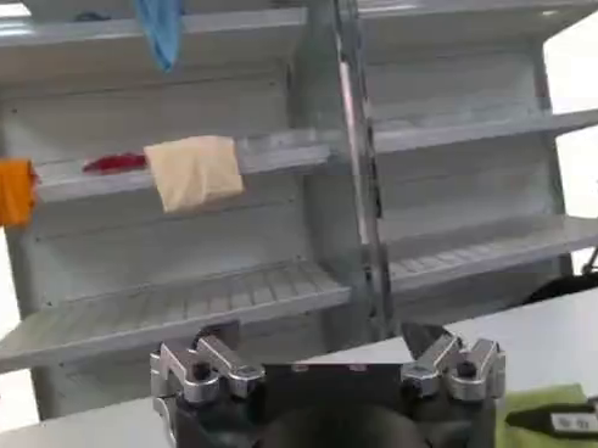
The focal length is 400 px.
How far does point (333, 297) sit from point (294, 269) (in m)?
0.284

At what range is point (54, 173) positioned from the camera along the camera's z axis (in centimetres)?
120.4

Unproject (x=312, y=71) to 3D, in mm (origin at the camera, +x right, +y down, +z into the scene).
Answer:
(37, -412, 1089)

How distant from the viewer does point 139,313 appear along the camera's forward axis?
1040 millimetres

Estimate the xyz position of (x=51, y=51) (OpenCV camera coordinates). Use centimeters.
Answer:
(-61.0, -42.5, 98.7)

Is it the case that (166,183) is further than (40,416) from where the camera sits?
No

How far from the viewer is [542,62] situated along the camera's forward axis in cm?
159.0

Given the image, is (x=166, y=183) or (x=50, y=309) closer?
(x=166, y=183)

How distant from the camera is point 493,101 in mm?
1554

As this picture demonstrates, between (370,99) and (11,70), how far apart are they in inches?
42.74

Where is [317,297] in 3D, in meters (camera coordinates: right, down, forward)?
(0.046, 0.183, 1.001)

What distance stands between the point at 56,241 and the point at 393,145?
102.7 centimetres

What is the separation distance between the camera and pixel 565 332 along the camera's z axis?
0.498 metres

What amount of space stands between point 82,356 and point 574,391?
0.919m

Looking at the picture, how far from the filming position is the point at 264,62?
1346mm

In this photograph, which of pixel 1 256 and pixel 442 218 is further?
pixel 442 218

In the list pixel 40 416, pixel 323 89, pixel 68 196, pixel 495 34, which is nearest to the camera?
pixel 68 196

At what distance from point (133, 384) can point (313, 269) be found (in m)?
0.665

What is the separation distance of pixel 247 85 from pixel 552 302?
110.0 cm

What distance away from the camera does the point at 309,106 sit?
45.15 inches

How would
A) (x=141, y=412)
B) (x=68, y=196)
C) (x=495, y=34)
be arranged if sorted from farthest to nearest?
(x=495, y=34)
(x=68, y=196)
(x=141, y=412)

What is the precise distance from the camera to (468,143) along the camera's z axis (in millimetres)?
1469

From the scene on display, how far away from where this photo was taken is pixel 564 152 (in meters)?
1.561
